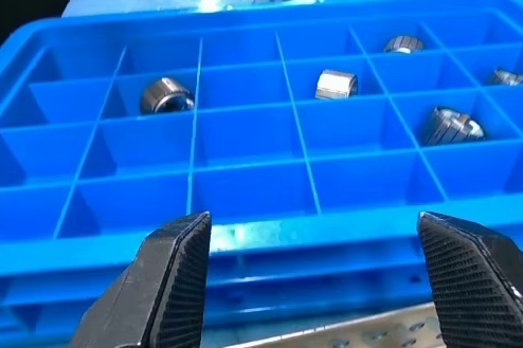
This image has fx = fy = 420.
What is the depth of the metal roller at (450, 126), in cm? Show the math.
True span: about 2.8 cm
Edges: (424, 126), (480, 126)
Span in pixels = 480 - 424 = 56 px
Distance from the camera = focal length * true span / span in pixels = 420 * 2.8 / 56 = 21.0 cm
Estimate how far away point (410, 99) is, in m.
0.222
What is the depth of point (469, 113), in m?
0.227
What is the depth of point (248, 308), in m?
0.169
